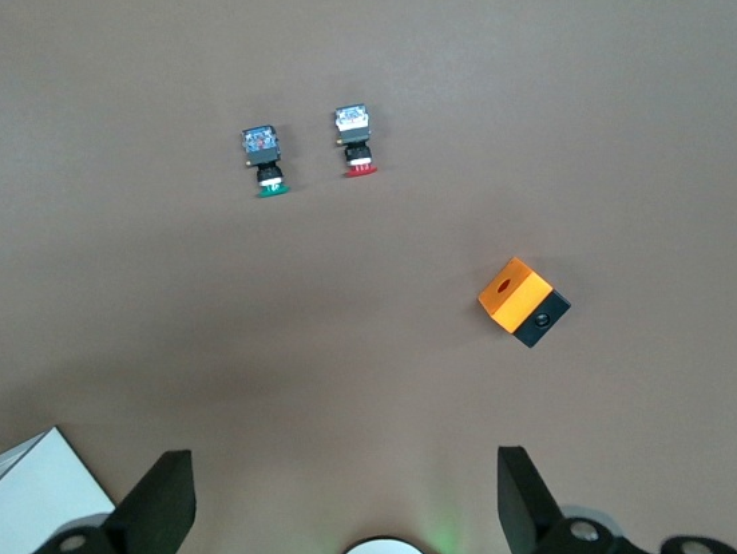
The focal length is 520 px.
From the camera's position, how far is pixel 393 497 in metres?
0.750

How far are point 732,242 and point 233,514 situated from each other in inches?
30.60

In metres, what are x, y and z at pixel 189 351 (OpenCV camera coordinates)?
(-0.234, 0.097, 0.681)

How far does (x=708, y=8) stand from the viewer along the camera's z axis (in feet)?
1.892

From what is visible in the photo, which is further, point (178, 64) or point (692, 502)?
point (692, 502)

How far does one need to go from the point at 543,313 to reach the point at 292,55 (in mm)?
413

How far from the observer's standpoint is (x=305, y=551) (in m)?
0.774

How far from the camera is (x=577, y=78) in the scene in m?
0.596

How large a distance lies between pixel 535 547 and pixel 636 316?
25.79 inches

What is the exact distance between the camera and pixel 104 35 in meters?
0.575

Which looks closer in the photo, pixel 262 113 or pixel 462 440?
pixel 262 113

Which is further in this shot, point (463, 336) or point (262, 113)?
point (463, 336)

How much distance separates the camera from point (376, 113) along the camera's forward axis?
0.604 m

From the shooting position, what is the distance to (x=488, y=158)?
2.036ft

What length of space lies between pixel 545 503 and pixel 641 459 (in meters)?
0.753

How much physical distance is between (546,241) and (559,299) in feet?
0.303

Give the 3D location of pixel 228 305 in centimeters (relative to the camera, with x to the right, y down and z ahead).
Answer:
(-17.9, 3.7, 66.6)

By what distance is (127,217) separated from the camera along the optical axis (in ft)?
2.074

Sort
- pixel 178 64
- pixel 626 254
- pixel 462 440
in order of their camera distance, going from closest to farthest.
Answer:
pixel 178 64, pixel 626 254, pixel 462 440

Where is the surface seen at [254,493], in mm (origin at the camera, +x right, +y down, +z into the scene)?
(-162, 308, 743)

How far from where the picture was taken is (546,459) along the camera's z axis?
2.424ft

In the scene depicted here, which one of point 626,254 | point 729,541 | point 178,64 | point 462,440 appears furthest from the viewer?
point 729,541

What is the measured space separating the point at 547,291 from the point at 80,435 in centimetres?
64.0
